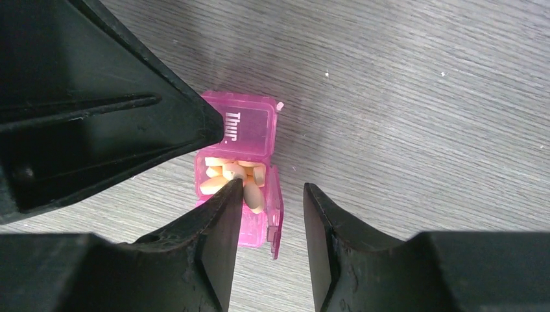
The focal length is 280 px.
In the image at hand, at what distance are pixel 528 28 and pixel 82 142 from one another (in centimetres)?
18.6

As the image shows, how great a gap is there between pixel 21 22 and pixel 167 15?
73 mm

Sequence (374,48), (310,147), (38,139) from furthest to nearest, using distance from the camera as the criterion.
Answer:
(310,147)
(374,48)
(38,139)

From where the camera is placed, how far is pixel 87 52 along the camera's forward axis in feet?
0.269

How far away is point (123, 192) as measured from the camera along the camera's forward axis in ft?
0.594

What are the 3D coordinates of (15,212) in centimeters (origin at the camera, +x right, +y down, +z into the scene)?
(-6.4, 1.4, 6.8)

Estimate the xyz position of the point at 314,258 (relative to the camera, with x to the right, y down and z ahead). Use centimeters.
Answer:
(1.5, 4.0, 10.9)

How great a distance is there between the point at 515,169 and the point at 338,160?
0.098m

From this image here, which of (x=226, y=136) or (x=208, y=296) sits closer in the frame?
(x=208, y=296)

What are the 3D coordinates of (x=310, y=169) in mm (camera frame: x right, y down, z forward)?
(19, 7, 163)

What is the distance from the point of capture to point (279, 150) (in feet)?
0.524

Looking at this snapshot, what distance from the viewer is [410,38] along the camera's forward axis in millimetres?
130

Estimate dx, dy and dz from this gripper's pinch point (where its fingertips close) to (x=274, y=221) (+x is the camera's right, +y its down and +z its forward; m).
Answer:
(0.002, 0.016, -0.007)

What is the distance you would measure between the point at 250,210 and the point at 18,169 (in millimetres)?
97

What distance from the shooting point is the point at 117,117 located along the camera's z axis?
0.092 meters

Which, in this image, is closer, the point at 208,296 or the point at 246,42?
the point at 208,296

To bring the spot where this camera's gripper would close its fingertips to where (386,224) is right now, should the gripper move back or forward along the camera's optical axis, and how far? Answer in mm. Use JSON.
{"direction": "forward", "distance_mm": 26}

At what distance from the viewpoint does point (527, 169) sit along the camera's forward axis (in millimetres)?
153

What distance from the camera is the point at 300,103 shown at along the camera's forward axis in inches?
5.80

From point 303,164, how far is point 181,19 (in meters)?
0.097

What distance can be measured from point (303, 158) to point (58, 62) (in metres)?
0.116

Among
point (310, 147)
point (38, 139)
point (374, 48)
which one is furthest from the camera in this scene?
point (310, 147)

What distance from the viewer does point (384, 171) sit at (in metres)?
0.160

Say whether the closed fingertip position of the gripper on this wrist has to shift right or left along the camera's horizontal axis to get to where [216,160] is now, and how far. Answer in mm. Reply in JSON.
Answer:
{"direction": "left", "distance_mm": 28}

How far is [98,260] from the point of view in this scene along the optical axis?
38 millimetres

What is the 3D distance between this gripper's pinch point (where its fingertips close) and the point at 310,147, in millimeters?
32
